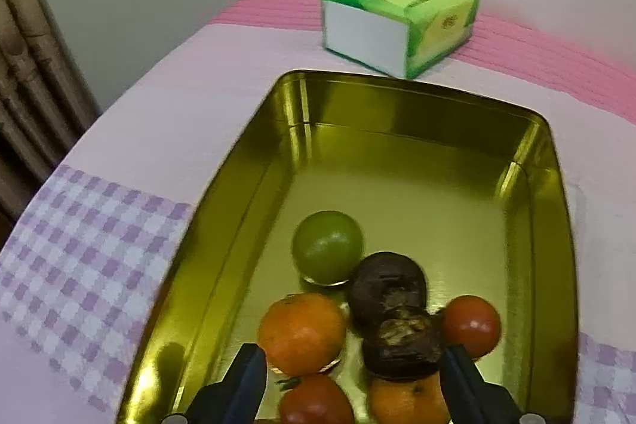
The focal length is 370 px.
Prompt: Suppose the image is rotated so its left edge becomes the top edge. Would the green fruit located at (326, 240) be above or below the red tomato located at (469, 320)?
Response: above

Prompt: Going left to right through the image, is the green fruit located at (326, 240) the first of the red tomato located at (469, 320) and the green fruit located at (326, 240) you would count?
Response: yes

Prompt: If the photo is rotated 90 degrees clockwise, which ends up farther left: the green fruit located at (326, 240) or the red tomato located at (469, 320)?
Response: the red tomato

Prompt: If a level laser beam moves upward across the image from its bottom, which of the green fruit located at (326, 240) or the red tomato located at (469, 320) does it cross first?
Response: the red tomato

